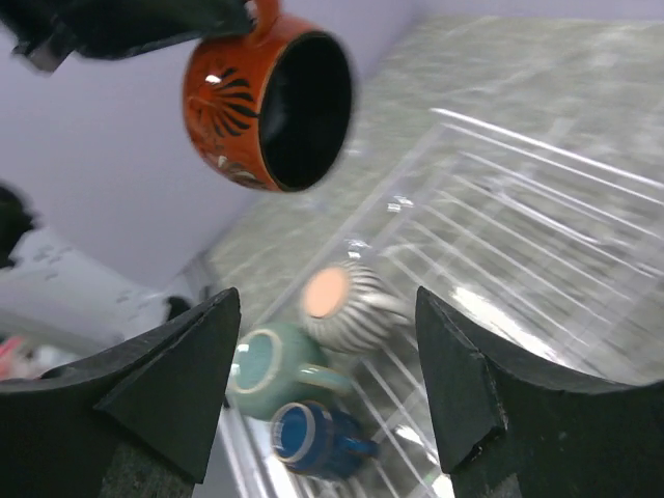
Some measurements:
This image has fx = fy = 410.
If y increases upward from the bottom of the image, is the y of the mug at (254, 145) minus the y of the blue cup at (319, 441) positive or negative?
Options: negative | positive
positive
Stretching a string straight from the camera to each, which of the blue cup at (319, 441) or the mug at (254, 145) needs more string?
Options: the mug | the blue cup
the blue cup
